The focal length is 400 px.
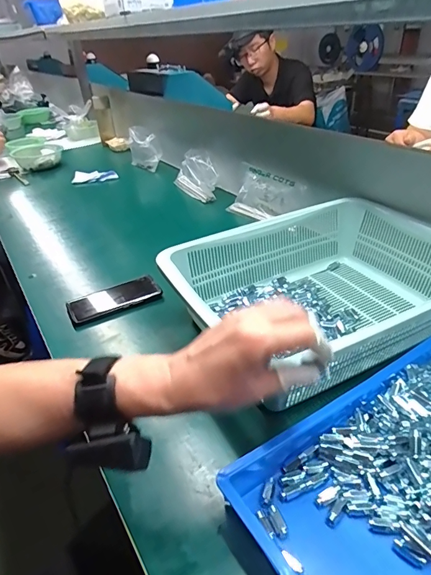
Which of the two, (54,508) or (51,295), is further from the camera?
(54,508)

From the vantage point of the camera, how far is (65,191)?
1.365 m

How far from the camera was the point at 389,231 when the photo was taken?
72.6 centimetres

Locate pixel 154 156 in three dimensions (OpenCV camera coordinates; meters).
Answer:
(-0.213, -0.458, 1.377)

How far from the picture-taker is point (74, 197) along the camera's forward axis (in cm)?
136.6

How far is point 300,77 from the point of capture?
186.4 centimetres

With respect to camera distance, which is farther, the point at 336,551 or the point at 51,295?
the point at 51,295

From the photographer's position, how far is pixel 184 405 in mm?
331

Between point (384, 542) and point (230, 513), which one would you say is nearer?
point (384, 542)

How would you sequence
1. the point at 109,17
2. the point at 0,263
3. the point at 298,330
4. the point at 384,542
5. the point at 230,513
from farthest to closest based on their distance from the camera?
the point at 0,263 > the point at 109,17 > the point at 230,513 > the point at 384,542 > the point at 298,330

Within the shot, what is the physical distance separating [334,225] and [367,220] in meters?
0.060

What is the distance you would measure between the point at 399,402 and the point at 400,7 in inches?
18.00

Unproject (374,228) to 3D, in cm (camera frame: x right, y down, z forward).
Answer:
(29.8, -11.0, 74.1)

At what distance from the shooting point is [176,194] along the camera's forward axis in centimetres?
135.9

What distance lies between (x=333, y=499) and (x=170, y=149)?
1195 millimetres

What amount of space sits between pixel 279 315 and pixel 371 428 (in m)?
0.218

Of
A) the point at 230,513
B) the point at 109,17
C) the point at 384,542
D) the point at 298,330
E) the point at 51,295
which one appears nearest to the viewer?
the point at 298,330

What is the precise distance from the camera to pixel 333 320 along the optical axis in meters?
0.612

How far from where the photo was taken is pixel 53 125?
2175 mm

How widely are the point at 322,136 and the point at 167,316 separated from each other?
1.638ft

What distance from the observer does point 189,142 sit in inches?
49.20

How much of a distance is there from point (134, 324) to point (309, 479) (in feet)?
1.307

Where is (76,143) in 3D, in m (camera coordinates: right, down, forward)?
(-0.621, -0.643, 1.760)
